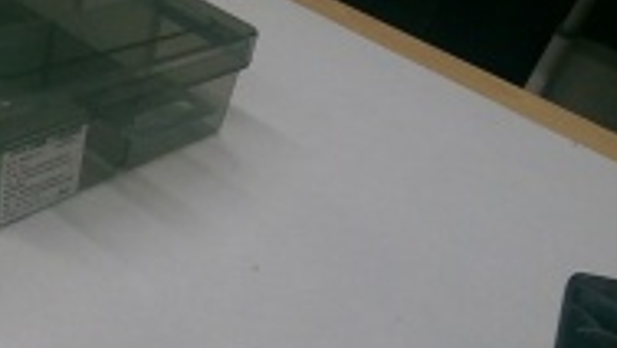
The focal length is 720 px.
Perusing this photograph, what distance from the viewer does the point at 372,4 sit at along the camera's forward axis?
1.964m

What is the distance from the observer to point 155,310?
0.213 meters

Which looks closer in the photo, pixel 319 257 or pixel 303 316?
pixel 303 316

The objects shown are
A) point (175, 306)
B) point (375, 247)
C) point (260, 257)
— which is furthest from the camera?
point (375, 247)

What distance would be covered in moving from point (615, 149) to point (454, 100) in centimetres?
12.3

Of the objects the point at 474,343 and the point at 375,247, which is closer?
the point at 474,343

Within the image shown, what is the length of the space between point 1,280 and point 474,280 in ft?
0.573

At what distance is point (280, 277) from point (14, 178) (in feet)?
0.311

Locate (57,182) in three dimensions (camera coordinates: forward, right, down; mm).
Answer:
(230, -84, 2)

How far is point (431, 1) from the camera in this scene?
1.848 m

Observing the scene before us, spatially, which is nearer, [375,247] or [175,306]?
[175,306]

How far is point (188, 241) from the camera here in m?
0.246

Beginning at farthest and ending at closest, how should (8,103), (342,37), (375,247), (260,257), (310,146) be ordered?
(342,37), (310,146), (375,247), (260,257), (8,103)

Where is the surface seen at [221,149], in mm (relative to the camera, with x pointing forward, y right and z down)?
(304, -37, -10)

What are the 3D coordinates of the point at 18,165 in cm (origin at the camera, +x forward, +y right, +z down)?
(20.7, -8.8, -0.3)

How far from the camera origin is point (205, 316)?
0.218 m

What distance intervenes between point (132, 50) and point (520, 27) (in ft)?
5.264

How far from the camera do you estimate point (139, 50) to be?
0.247 metres

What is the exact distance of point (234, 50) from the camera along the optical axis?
281 mm

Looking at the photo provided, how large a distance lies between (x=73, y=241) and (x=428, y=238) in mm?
143

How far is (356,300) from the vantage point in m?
0.250

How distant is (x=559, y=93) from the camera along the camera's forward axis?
1.738m
